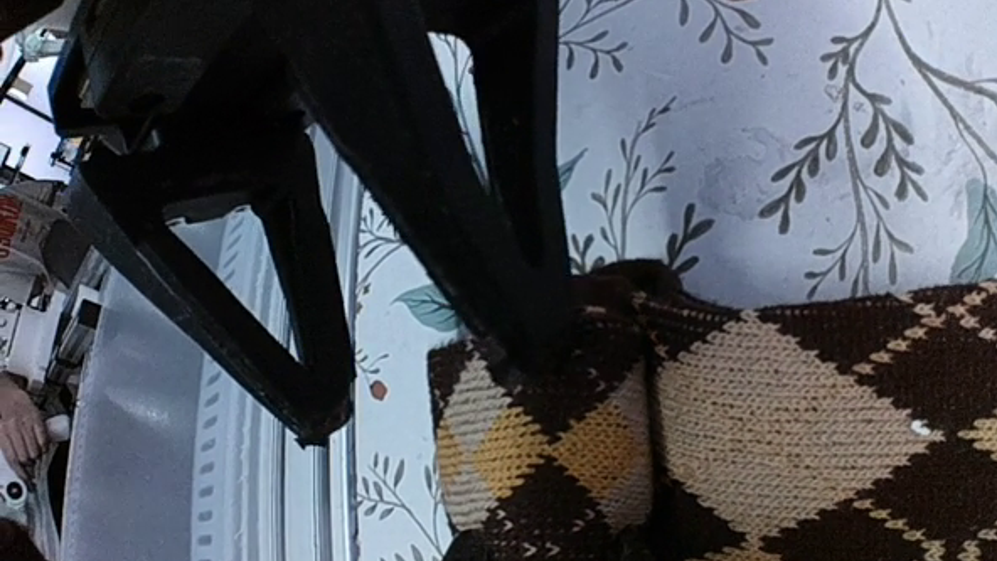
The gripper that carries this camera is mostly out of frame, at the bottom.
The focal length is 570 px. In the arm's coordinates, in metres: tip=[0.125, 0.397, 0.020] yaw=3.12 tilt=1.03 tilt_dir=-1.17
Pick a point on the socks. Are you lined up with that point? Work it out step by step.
Socks: pixel (556, 480)
Spot straight below the gripper: (549, 552)
Gap right in the picture: about 0.012 m
Gap up in the picture: about 0.012 m
Picture right, in the arm's axes = (cos(yaw), sin(yaw)) = (cos(3.12), sin(3.12)) = (-1.000, 0.022)
Picture up, in the arm's axes = (-sin(yaw), cos(yaw)) = (-0.022, -1.000)
Move = gap right * picture right + gap up * picture up = 0.012 * (-1.000, 0.022) + 0.012 * (-0.022, -1.000) = (-0.012, -0.012) m
Goal = tip + move = (0.125, 0.397) + (-0.012, -0.012) = (0.113, 0.385) m
Length of the move = sqrt((-0.012)^2 + (-0.012)^2) = 0.017 m
Lined up (within 0.02 m)? 0.017 < 0.02, so yes
